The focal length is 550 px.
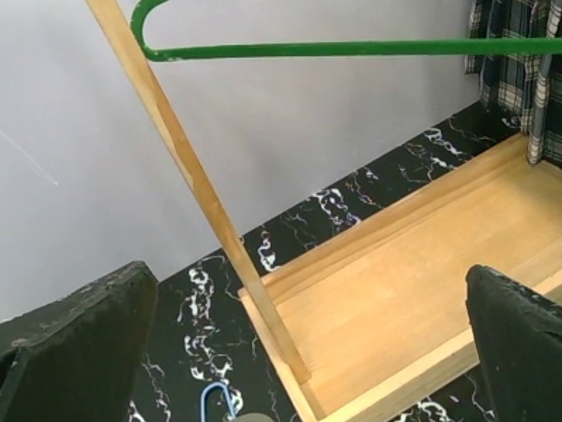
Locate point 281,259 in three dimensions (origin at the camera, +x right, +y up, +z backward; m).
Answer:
(0.001, -0.072, -0.819)

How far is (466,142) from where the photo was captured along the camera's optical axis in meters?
0.872

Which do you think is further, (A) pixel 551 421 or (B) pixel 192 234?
(B) pixel 192 234

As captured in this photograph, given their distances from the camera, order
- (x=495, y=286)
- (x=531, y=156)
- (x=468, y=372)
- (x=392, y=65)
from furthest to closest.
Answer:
(x=392, y=65)
(x=531, y=156)
(x=468, y=372)
(x=495, y=286)

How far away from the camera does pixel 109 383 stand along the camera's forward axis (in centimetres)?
11.9

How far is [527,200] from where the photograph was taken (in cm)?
74.1

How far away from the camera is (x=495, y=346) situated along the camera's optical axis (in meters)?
0.125

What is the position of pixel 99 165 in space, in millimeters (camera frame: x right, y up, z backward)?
(-231, 59, -716)

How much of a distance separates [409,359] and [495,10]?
46.2 centimetres

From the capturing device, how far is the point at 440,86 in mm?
892

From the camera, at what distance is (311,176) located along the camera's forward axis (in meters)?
0.880

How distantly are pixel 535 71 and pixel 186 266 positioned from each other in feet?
1.872

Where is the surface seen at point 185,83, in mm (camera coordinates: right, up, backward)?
(-121, 162, -705)

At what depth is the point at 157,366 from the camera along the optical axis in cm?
75.0

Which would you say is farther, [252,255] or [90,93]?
[252,255]

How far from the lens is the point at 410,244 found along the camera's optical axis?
752mm

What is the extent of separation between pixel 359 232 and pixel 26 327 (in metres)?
0.673

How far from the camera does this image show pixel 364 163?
35.97 inches

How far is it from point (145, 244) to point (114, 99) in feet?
0.754

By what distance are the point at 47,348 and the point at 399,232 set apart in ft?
2.318

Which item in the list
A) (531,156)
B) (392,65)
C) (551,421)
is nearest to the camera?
(551,421)

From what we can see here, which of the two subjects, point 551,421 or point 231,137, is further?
point 231,137

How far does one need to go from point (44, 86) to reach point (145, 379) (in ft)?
1.278
